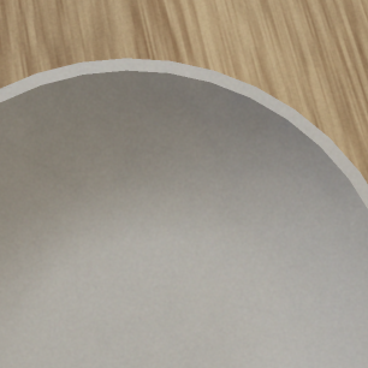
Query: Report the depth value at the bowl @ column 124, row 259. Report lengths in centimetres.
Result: 15.9 centimetres
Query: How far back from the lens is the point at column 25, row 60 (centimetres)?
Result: 18.0 centimetres
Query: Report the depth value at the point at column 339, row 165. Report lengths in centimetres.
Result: 14.2 centimetres
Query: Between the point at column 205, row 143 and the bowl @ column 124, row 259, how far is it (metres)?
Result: 0.033 metres
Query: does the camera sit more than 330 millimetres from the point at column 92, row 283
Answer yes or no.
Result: no
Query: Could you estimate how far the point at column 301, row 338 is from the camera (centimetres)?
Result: 15.1 centimetres
